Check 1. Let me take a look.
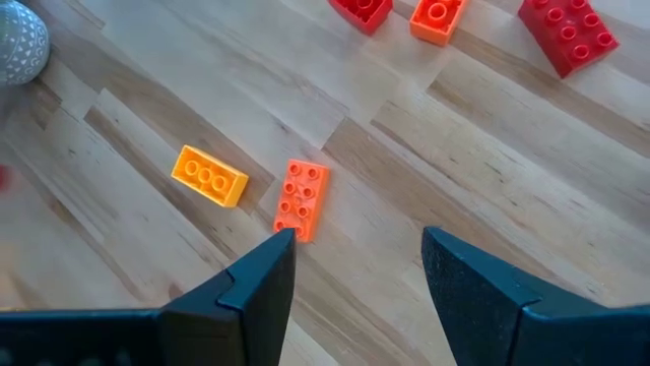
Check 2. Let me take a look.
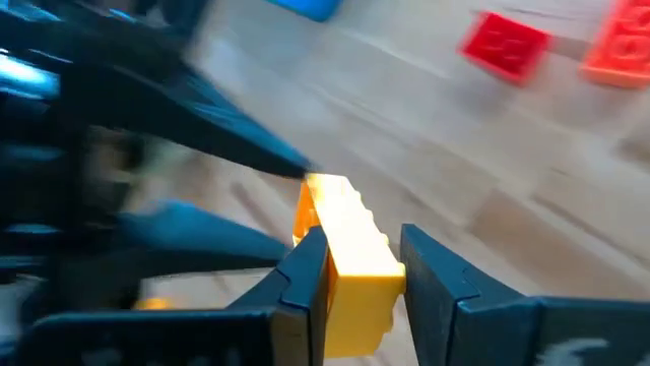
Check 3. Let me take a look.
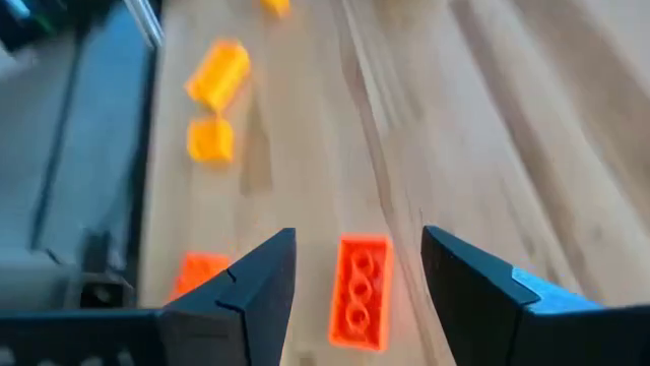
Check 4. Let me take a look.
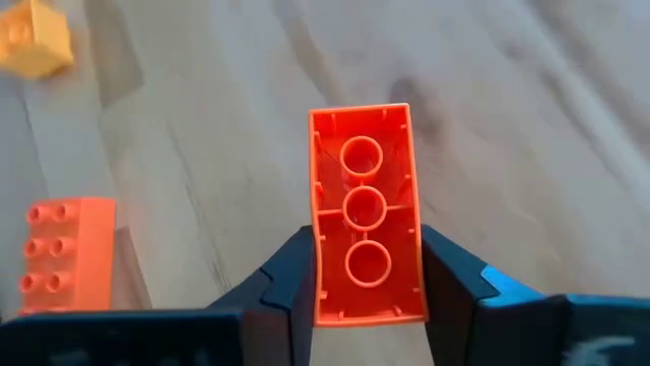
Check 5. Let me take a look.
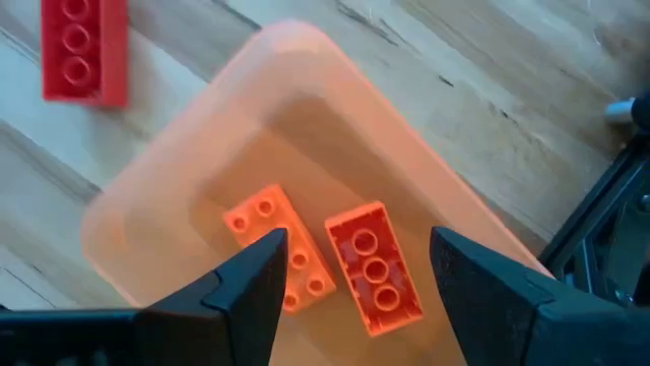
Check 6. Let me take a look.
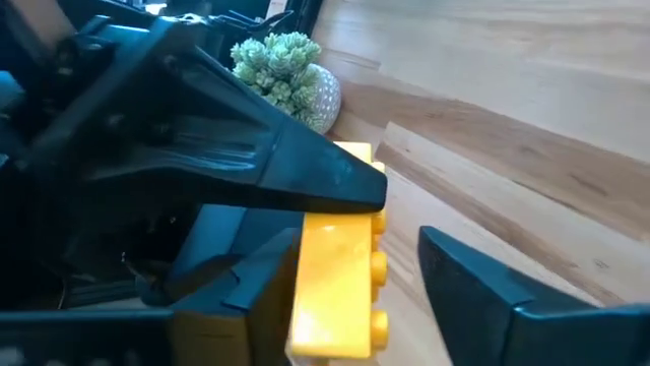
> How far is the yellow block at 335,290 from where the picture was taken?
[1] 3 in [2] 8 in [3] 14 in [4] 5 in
1
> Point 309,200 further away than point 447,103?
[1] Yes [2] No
2
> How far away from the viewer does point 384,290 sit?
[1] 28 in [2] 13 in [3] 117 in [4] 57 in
2
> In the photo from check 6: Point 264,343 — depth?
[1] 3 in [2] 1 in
1
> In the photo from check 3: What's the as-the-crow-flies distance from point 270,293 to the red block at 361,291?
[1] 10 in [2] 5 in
2
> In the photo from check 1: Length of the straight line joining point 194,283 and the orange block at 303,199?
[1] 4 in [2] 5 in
2
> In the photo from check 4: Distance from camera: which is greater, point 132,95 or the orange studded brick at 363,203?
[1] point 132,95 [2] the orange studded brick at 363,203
1
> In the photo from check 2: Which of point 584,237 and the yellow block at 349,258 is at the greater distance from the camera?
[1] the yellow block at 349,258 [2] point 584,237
2
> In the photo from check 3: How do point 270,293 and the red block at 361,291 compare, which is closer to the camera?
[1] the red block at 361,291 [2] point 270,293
2
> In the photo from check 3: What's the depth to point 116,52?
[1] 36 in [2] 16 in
2
